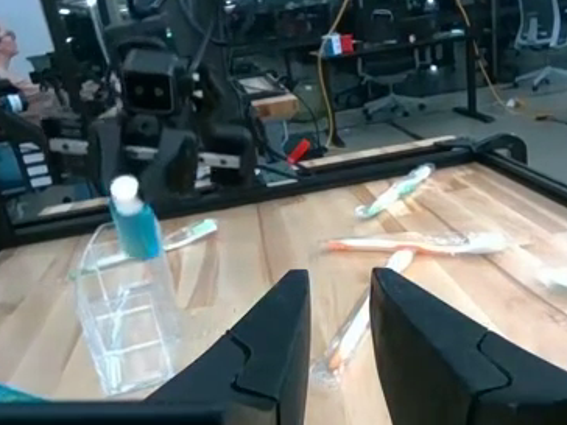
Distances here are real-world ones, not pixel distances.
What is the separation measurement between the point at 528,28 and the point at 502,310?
17.004ft

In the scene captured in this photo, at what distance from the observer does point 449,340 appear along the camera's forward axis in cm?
7.4

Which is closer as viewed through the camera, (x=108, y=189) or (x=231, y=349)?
(x=231, y=349)

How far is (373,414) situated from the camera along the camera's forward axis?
32.8 centimetres

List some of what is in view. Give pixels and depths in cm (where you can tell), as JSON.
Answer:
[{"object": "bottle", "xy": [130, 221], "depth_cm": 37.0}, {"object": "clear box", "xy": [125, 321]}]

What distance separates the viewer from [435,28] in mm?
4279

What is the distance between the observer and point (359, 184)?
2.501 ft

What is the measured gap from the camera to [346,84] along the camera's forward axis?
449.4cm

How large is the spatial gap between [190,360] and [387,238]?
25.6cm

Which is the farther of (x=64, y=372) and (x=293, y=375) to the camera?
(x=64, y=372)

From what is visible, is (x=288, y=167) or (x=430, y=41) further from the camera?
(x=430, y=41)

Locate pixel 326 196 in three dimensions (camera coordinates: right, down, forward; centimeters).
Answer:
(6.3, -2.3, 74.0)

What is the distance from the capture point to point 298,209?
0.709 metres

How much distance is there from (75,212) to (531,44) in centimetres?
507.2

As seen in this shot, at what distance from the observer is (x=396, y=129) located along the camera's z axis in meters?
4.306

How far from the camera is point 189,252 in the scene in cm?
62.7

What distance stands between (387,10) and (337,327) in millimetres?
4242

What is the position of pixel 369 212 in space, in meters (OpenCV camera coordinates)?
(0.110, 0.000, 0.644)
